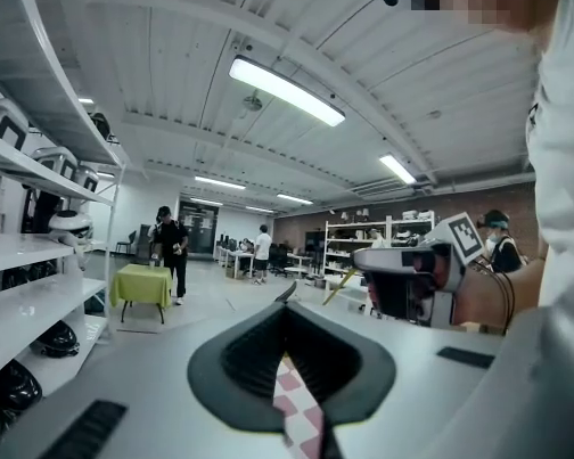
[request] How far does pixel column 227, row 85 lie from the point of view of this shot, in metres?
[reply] 1.51m.
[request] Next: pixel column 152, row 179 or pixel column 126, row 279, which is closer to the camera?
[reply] Pixel column 126, row 279.
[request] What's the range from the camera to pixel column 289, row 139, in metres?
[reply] 2.59m.
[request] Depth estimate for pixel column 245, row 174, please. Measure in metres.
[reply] 4.20m.
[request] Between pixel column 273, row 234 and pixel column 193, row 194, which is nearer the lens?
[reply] Pixel column 193, row 194.
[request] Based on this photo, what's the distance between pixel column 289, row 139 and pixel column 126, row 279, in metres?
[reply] 3.04m.
